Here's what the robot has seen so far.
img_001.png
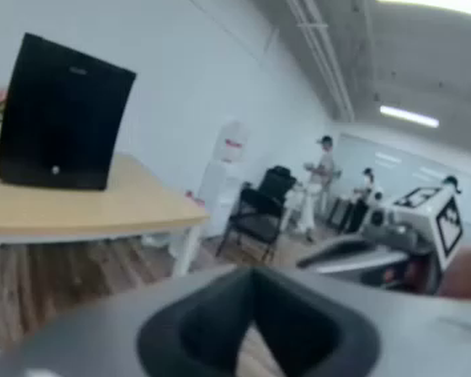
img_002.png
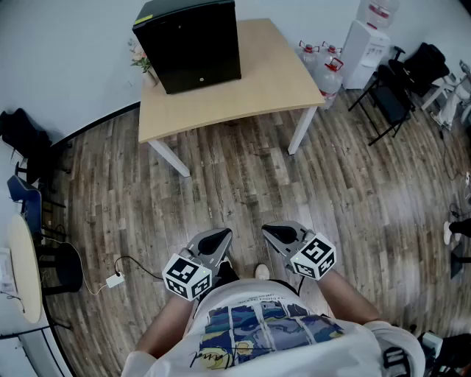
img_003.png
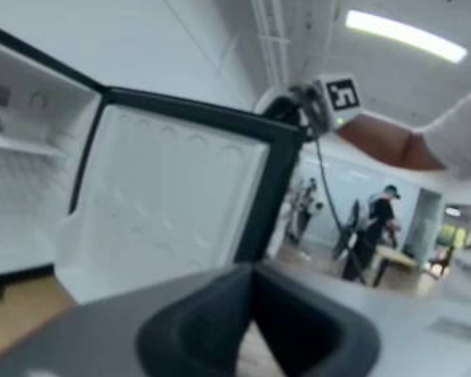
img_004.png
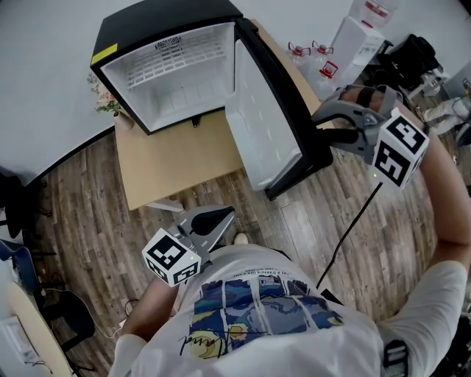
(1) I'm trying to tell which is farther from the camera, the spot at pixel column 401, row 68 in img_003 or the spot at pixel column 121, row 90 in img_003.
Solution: the spot at pixel column 401, row 68 in img_003
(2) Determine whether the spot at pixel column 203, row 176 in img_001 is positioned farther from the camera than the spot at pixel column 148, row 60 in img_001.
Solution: yes
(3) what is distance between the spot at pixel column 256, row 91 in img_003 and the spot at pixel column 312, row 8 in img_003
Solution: roughly 1.59 m
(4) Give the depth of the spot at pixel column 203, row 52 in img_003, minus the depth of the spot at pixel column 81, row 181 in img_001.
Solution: 0.99 m
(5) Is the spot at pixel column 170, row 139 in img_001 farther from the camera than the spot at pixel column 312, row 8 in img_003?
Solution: no
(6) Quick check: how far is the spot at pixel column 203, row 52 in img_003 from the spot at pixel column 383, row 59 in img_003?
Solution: roughly 2.72 m
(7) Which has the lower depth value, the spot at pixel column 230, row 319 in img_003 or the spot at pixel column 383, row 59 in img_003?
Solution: the spot at pixel column 230, row 319 in img_003
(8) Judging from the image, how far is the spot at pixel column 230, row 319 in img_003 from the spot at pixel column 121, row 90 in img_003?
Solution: roughly 0.41 m
